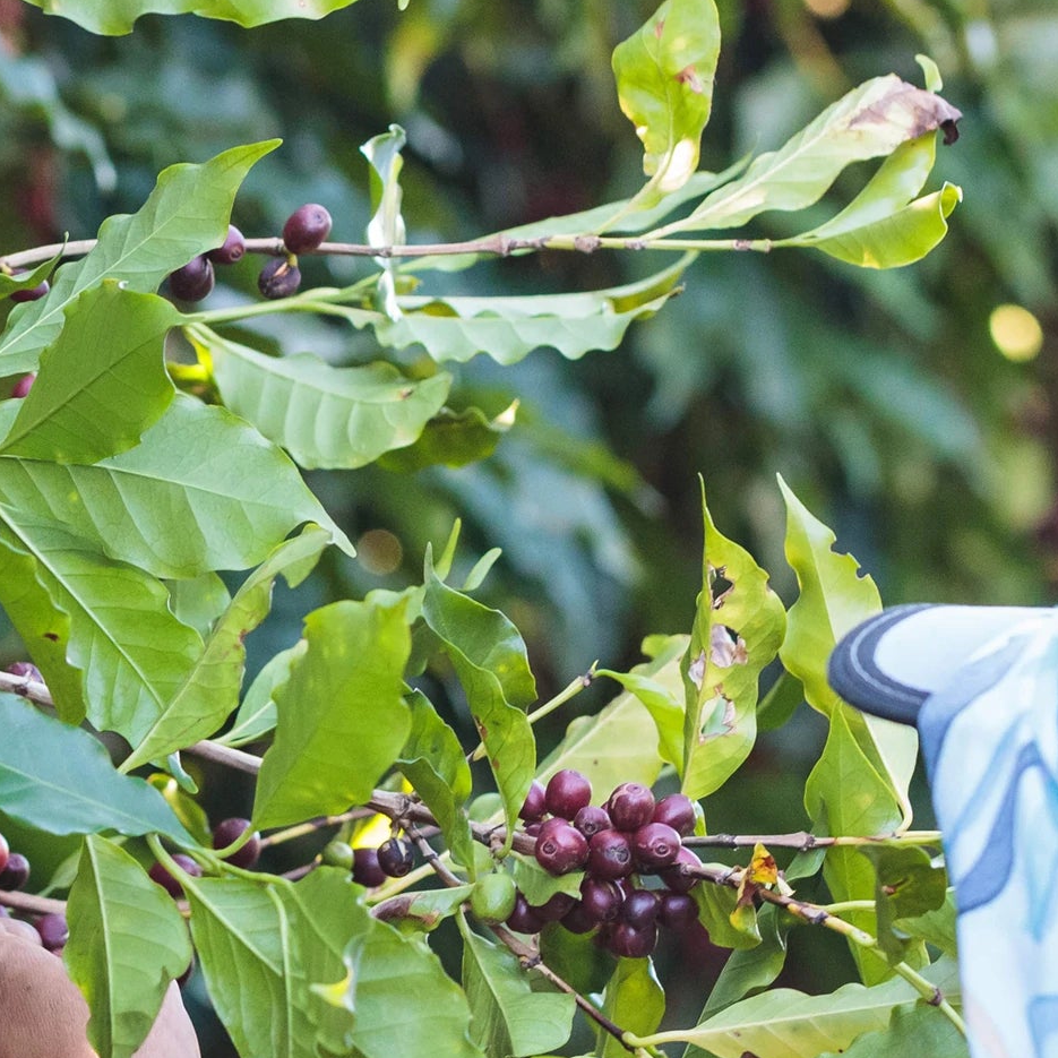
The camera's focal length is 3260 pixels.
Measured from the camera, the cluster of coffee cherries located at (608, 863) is 108cm away.
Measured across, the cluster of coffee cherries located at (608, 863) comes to 7cm.
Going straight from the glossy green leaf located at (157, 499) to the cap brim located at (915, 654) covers 25cm.
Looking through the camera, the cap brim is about 103cm away.
